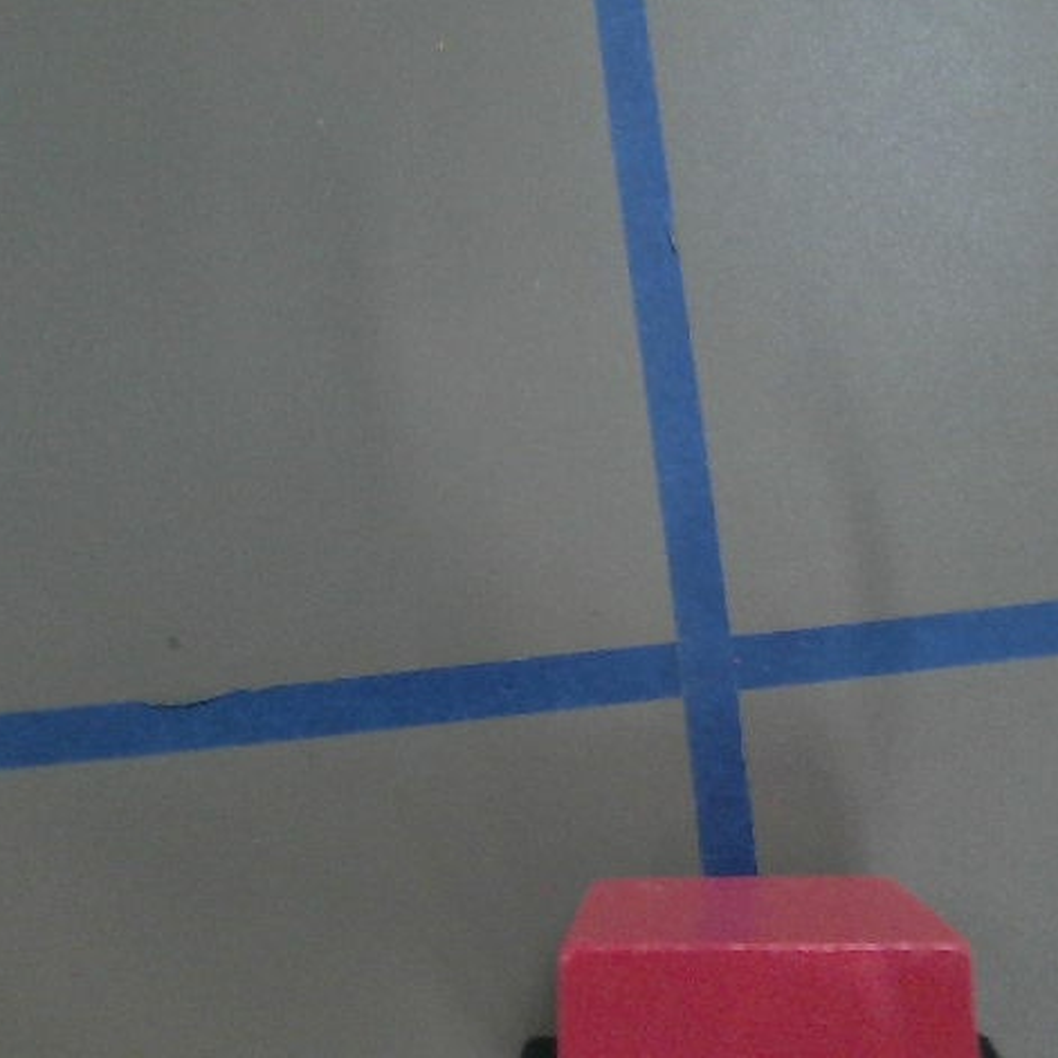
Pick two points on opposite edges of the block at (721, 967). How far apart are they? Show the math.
Physical size ≈ 5.3 cm
Edges: (560, 967), (969, 967)
Apparent size = 969 - 560 = 409 px
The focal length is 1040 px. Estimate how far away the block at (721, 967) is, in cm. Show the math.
Depth = focal length * physical size / apparent size = 1040 * 5.3 / 409 = 13.5 cm
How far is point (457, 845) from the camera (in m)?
0.189
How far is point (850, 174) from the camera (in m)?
0.208
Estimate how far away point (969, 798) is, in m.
0.190
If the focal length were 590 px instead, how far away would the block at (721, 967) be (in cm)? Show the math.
Depth = focal length * physical size / apparent size = 590 * 5.3 / 409 = 7.6 cm
